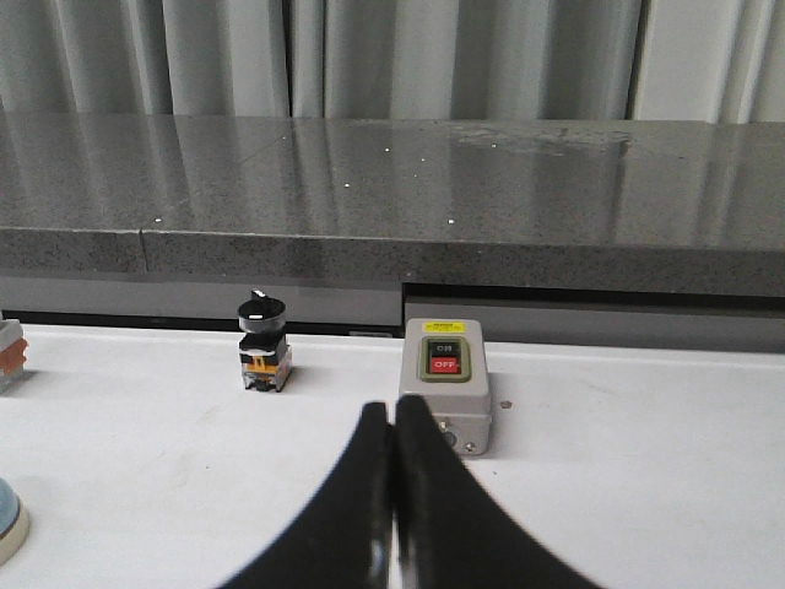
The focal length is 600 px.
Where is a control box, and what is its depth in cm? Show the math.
Position in the image: (443, 368)
Edge pixels: (400, 387), (488, 387)
Size in pixels = 488 - 400 = 88 px
Real size ≈ 5.6 cm
Depth = focal length · real size / size in pixels = 600 · 5.6 / 88 = 38.2 cm
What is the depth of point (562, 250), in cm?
47.9
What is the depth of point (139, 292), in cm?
55.1
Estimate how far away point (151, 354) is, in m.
0.512
